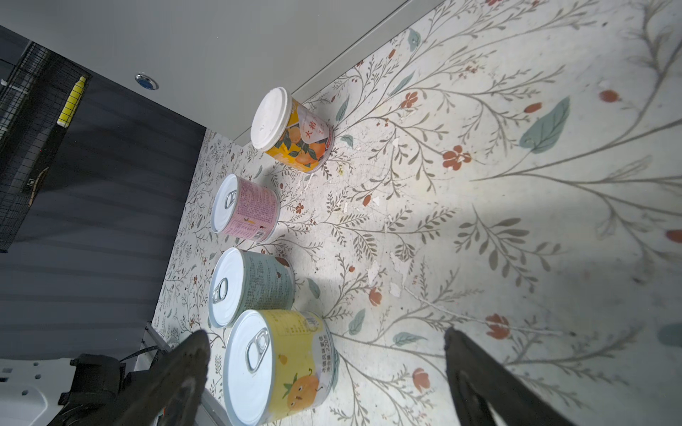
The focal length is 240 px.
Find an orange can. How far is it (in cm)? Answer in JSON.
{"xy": [295, 136], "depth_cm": 25.1}
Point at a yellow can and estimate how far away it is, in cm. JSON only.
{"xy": [280, 355], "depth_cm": 16.9}
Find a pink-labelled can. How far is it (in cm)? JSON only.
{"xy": [245, 215], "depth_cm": 29.4}
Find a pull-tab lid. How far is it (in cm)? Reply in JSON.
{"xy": [226, 289], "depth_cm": 24.5}
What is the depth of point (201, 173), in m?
0.660
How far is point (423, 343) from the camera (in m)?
0.157
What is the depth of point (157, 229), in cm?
69.4
